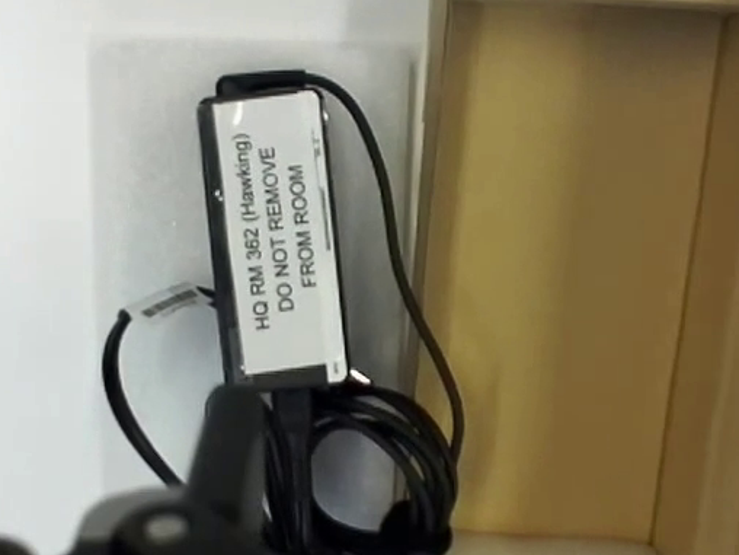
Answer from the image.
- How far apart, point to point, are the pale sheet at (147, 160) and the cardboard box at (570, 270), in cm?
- About 17.9 cm.
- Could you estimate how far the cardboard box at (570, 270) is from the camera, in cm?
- About 44.7 cm.
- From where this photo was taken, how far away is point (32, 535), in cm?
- About 45.5 cm.
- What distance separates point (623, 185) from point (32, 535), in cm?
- About 29.0 cm.
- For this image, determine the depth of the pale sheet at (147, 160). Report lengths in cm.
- About 42.0 cm.
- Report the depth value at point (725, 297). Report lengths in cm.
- About 42.3 cm.
